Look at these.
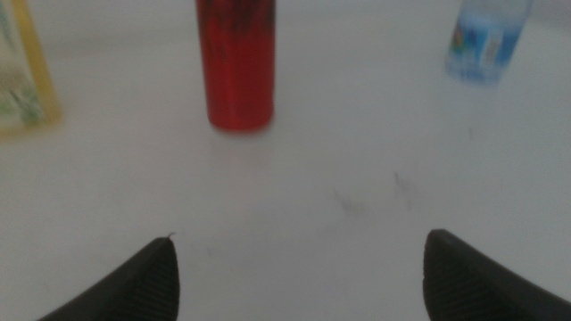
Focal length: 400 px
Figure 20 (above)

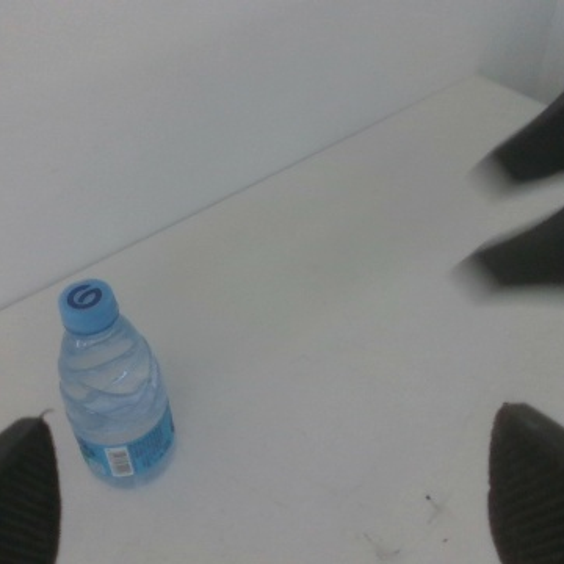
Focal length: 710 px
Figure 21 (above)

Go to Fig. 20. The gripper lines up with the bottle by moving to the right.
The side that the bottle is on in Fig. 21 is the left.
